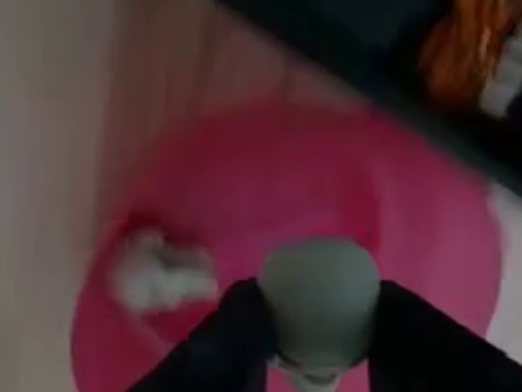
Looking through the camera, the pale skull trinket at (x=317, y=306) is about 0.090 m away.
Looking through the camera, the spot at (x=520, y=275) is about 0.239 m away.
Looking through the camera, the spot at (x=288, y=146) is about 0.171 m away.
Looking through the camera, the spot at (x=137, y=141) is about 0.173 m away.
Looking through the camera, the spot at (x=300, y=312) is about 0.090 m away.
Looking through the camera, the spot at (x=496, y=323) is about 0.247 m away.
